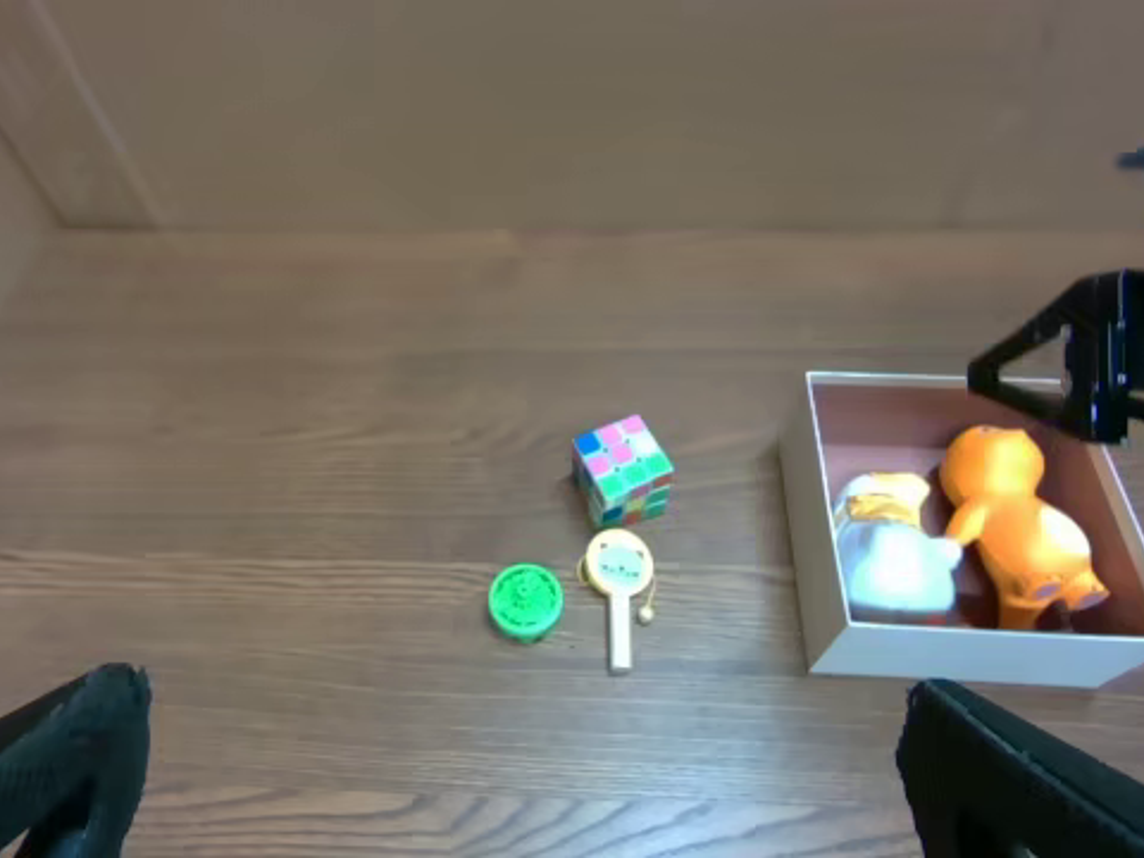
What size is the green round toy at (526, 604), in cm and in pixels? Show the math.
Actual size ~ 5.3 cm
Edge pixels: (526, 566), (526, 642)
Apparent size = 642 - 566 = 76 px
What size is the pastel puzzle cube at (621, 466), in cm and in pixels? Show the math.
Actual size ~ 7.5 cm
Edge pixels: (606, 425), (641, 518)
Apparent size = sqrt((641 - 606)**2 + (518 - 425)**2) = 99 px
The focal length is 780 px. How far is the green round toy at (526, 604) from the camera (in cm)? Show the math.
Depth = focal length * actual size / apparent size = 780 * 5.3 / 76 = 54.4 cm
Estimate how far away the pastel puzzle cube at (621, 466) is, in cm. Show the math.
Depth = focal length * actual size / apparent size = 780 * 7.5 / 99 = 59.1 cm
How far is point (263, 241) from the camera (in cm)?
79.1
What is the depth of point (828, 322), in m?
0.703
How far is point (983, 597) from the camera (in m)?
0.546
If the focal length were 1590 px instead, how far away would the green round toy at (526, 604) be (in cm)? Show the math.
Depth = focal length * actual size / apparent size = 1590 * 5.3 / 76 = 110.9 cm
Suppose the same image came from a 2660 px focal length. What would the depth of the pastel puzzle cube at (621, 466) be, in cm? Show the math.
Depth = focal length * actual size / apparent size = 2660 * 7.5 / 99 = 201.5 cm
